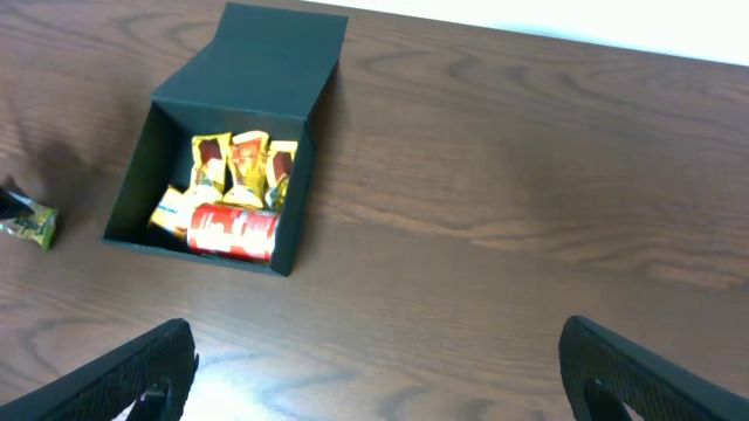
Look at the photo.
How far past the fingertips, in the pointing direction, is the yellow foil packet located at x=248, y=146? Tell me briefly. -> Looks like 0.407 meters.
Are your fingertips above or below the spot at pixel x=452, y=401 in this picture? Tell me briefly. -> In the picture, the fingertips are above the spot at pixel x=452, y=401.
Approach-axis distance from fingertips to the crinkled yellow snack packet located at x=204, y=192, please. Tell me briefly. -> Roughly 0.365 meters.
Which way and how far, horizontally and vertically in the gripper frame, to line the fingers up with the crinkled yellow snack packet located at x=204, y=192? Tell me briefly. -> Shift 0.211 meters left and 0.107 meters down.
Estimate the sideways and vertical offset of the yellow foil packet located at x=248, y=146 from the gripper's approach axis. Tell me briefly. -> Shift 0.161 meters left and 0.060 meters down.
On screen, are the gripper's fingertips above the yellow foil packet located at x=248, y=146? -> No.
